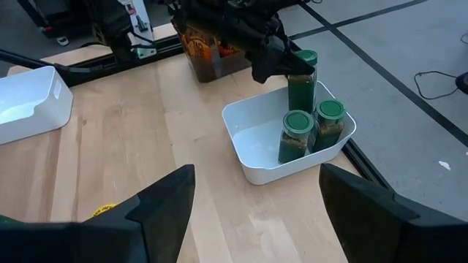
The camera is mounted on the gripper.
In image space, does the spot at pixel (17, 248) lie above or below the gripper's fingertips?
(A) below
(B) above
A
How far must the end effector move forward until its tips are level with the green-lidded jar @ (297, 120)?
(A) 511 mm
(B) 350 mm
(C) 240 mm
C
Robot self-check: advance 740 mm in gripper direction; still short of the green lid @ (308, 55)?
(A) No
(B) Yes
A
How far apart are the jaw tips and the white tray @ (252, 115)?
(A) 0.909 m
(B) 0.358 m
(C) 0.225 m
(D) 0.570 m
B
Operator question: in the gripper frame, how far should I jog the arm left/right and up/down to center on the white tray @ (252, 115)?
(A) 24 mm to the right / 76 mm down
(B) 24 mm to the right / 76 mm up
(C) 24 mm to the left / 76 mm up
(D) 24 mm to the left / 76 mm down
A
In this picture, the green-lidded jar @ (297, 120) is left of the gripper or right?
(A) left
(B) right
B
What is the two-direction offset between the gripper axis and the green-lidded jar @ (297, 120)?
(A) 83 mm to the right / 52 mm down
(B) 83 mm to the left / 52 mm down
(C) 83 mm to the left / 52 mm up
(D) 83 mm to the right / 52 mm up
A
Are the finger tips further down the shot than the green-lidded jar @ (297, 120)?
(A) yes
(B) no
A
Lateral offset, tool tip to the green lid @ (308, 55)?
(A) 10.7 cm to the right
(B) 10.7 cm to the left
A
